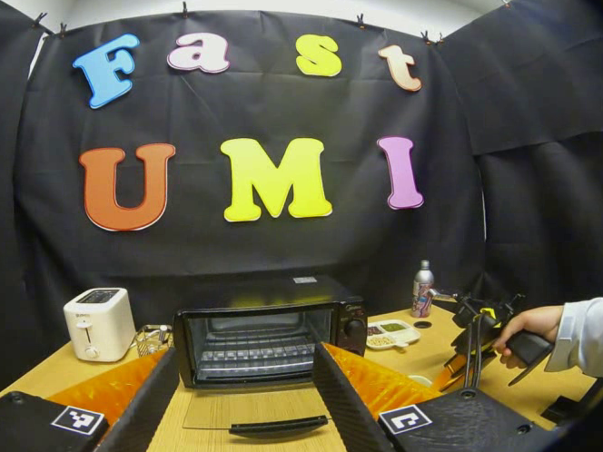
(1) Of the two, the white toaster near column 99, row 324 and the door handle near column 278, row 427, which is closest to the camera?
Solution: The door handle
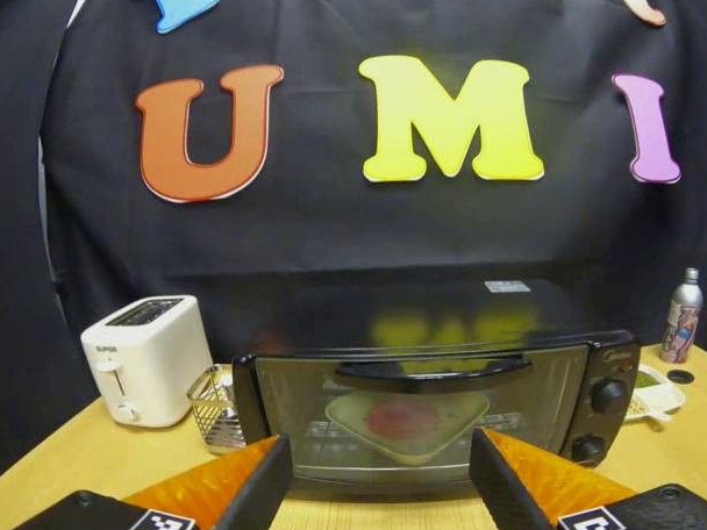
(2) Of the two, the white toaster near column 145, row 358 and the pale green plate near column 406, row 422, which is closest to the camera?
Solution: The pale green plate
